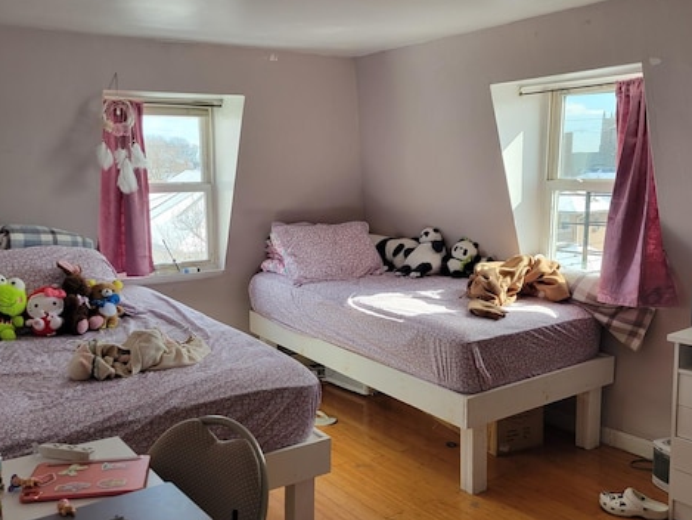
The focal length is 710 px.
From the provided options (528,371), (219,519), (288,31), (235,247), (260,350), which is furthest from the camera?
(235,247)

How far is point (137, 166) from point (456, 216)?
6.27 ft

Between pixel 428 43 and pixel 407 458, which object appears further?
pixel 428 43

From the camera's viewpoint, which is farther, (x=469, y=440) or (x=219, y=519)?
(x=469, y=440)

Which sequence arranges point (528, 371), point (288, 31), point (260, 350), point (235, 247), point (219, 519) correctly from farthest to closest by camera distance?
1. point (235, 247)
2. point (288, 31)
3. point (528, 371)
4. point (260, 350)
5. point (219, 519)

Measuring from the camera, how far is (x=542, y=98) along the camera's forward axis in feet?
13.2

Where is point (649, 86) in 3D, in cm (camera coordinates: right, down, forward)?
(132, -75, 318)

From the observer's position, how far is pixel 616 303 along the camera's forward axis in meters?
3.35

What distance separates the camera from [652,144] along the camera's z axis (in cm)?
320

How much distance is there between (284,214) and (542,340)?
208 centimetres

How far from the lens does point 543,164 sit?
4064 mm

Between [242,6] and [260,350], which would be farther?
[242,6]

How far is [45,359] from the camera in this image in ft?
8.69

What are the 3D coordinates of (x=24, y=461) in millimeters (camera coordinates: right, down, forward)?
(-752, 471, 1623)

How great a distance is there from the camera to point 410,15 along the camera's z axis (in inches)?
137

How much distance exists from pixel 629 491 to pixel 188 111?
330cm

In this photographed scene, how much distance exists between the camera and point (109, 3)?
312 cm

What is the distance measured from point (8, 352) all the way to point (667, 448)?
273cm

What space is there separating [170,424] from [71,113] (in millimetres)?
2369

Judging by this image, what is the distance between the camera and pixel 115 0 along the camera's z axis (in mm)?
3062

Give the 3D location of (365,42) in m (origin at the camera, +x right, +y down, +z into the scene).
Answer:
(0.11, -1.27, 4.26)

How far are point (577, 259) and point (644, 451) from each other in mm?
1087

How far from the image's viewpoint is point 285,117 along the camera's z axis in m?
4.66
